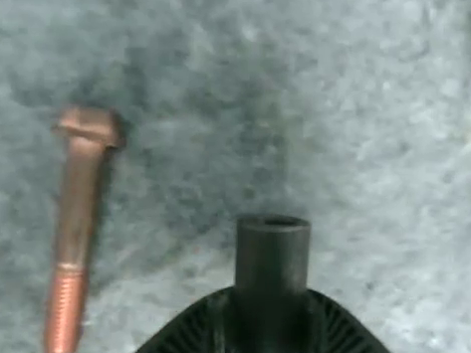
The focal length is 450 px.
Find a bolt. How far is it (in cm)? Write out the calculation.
Position in the image: (76, 226)
Opposite edges: (76, 349), (91, 107)
Size in pixels = √((91 − 76)² + (349 − 107)²) = 242 px
Real size ≈ 7.1 cm
Depth = focal length × real size / size in pixels = 450 × 7.1 / 242 = 13.2 cm
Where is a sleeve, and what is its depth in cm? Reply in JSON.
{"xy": [271, 276], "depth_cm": 9.7}
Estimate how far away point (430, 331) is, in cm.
14.5
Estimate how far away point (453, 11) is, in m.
0.14
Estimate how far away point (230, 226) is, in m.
0.14
